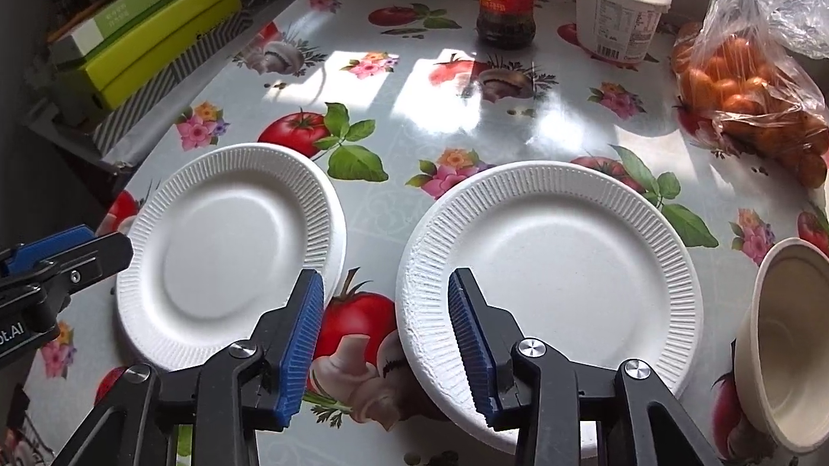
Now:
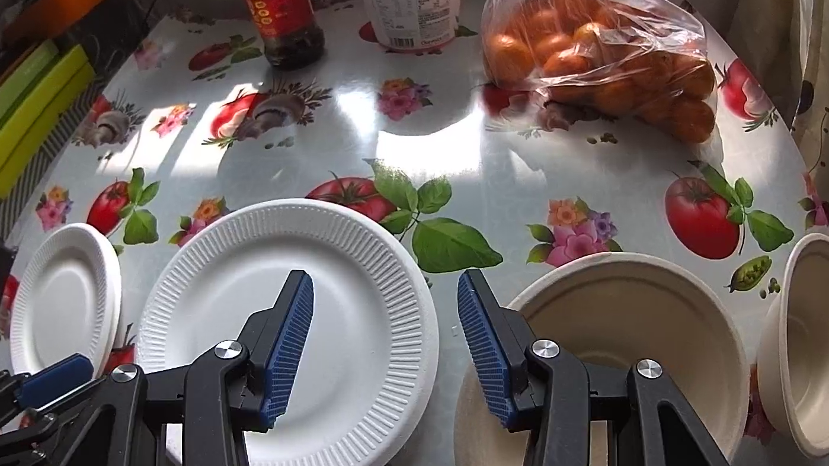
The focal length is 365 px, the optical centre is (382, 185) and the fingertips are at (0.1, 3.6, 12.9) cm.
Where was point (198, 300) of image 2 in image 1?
[476, 247]
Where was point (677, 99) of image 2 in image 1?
[806, 151]
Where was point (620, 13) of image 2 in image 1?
[777, 75]
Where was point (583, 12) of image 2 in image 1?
[751, 66]
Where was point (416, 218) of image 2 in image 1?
[660, 201]
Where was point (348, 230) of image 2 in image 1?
[624, 199]
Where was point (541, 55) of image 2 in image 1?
[724, 94]
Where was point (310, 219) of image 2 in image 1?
[589, 184]
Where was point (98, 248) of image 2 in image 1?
[309, 174]
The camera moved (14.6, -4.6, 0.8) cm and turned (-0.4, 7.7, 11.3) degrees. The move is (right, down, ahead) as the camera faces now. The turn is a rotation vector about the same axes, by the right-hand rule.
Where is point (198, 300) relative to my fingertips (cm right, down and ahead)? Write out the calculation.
Same point in image 1: (476, 247)
Lens distortion: too large to triangulate
Depth ≈ 19.8 cm
Right of the camera ≈ -11.4 cm
Down from the camera ≈ 7.1 cm
Offset = (right, down, depth) − fingertips = (-11.4, 7.1, 19.8) − (0.1, 3.6, 12.9) = (-11.5, 3.5, 6.9) cm
Between the fingers? no
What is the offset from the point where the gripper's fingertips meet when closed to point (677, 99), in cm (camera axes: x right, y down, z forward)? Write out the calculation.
Same point in image 1: (806, 151)
Lens distortion: too large to triangulate
Depth ≈ 20.2 cm
Right of the camera ≈ 22.2 cm
Down from the camera ≈ -6.5 cm
Offset = (right, down, depth) − fingertips = (22.2, -6.5, 20.2) − (0.1, 3.6, 12.9) = (22.1, -10.1, 7.3) cm
Between the fingers? no
